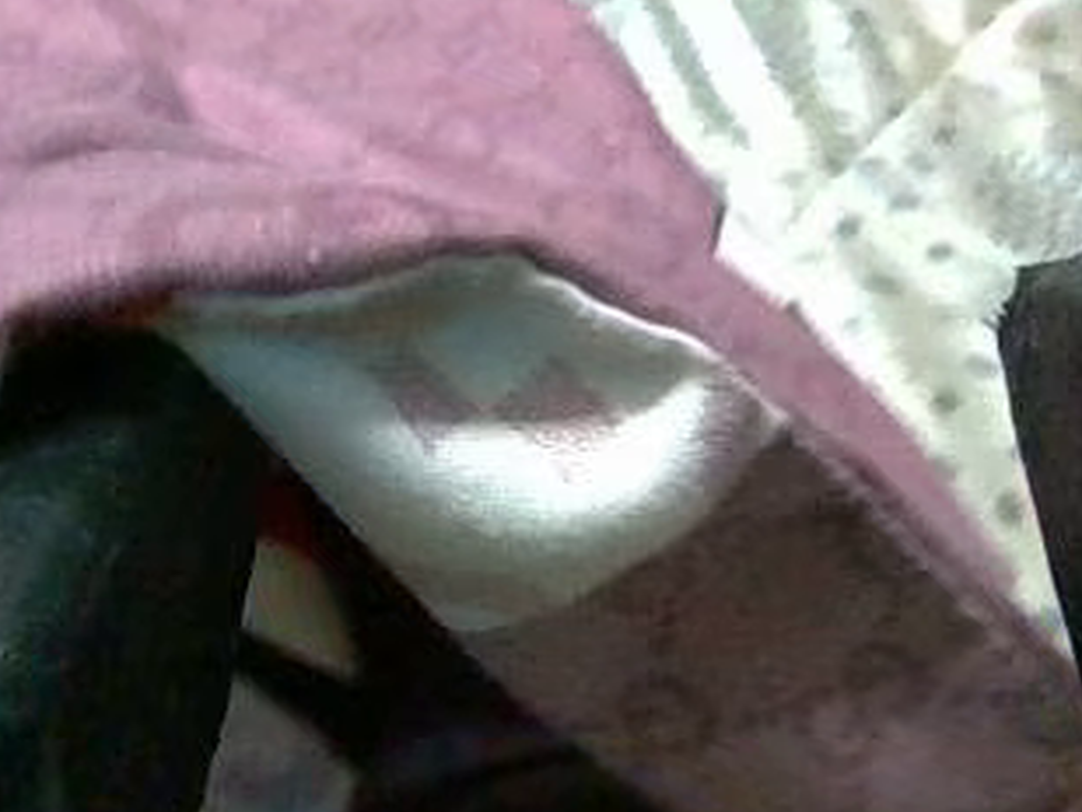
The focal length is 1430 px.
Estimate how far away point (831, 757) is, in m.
0.108
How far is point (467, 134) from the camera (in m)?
0.305
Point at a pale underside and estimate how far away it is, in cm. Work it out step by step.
Position in the image: (467, 432)
Edges: (334, 513), (570, 284)
Size in the image = √((570 − 334)² + (513 − 284)²) = 329 px
Actual size ≈ 1.9 cm
Distance from the camera = focal length × actual size / size in the image = 1430 × 1.9 / 329 = 8.3 cm
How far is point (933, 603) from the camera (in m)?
0.099
